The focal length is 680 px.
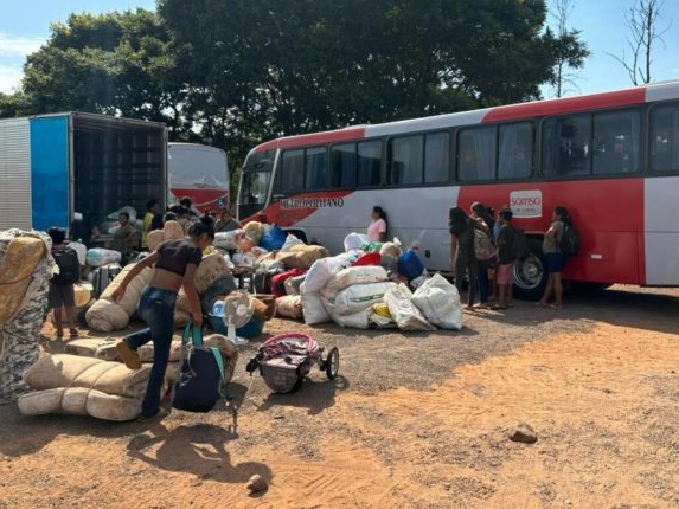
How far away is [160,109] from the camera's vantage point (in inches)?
1046

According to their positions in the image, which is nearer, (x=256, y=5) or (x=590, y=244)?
(x=590, y=244)

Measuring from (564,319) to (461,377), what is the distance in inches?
151

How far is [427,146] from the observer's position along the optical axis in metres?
12.7

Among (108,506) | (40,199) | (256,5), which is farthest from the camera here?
(256,5)

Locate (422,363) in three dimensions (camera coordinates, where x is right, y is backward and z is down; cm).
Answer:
(86, -698, 113)

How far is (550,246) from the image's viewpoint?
10285mm

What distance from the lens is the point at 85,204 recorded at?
1562 cm

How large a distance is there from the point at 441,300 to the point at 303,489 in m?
5.14

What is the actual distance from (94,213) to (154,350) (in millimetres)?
11336

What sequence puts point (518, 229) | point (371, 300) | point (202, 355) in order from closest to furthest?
point (202, 355), point (371, 300), point (518, 229)

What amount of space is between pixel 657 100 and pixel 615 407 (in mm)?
5798

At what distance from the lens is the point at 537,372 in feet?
21.7

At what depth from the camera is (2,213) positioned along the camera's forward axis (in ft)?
49.6

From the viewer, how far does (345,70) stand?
2299 cm

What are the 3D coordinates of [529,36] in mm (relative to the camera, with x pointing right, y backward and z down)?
(6443, -22746, -7429)

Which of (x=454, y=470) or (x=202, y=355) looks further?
(x=202, y=355)

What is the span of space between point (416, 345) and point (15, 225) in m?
10.6

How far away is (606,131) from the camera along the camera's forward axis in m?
10.1

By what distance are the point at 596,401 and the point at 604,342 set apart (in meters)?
2.79

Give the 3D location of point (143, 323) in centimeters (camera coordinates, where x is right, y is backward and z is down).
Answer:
(-273, -963, 97)

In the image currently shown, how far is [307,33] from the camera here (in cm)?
2192
